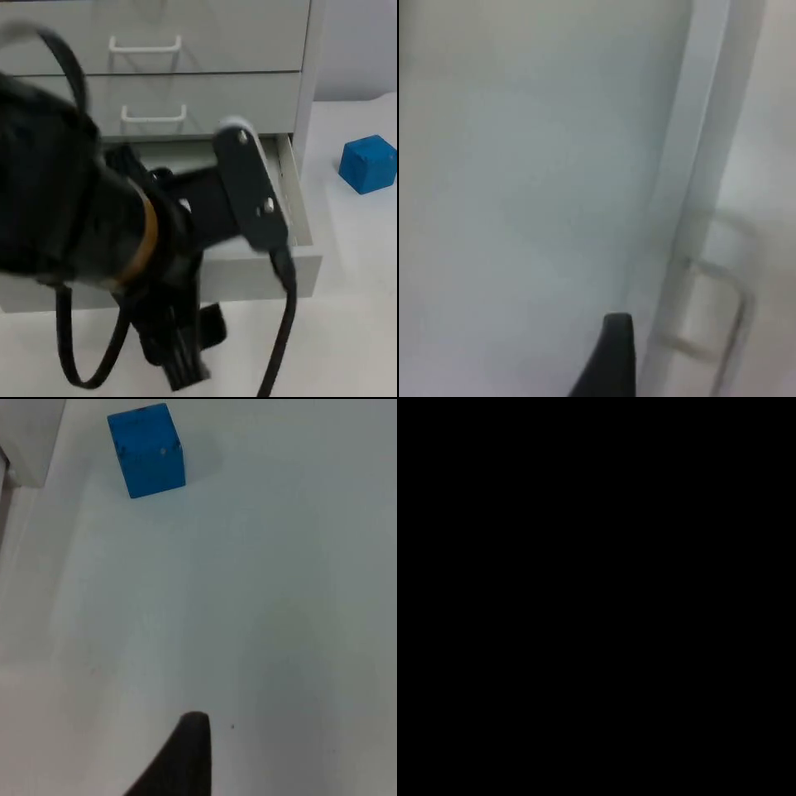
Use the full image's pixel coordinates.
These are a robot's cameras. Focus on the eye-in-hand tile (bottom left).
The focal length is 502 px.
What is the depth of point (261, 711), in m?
0.358
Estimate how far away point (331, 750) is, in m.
0.349
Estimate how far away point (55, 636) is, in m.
0.377
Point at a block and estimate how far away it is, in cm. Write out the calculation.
Location: (146, 450)
Opposite edges: (118, 458), (179, 441)
Size in pixels = sqrt((179 - 118)**2 + (458 - 441)**2) = 63 px
Actual size ~ 4.9 cm
Depth = focal length * actual size / size in pixels = 502 * 4.9 / 63 = 39.0 cm
